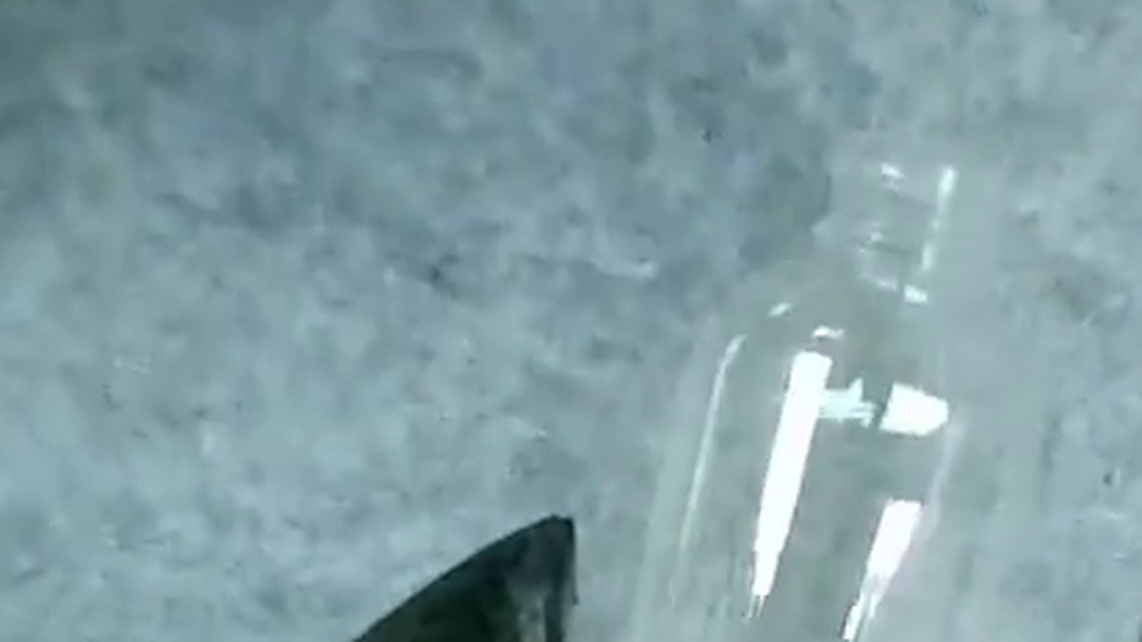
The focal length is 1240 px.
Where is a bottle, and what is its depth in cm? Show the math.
Pixel: (853, 438)
Edge pixels: (648, 548), (962, 627)
Size in pixels = sqrt((962 - 648)^2 + (627 - 548)^2) = 324 px
Actual size: about 4.6 cm
Depth = focal length * actual size / size in pixels = 1240 * 4.6 / 324 = 17.6 cm
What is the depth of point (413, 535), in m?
0.171
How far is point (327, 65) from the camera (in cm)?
14.9
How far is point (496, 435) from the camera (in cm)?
16.6
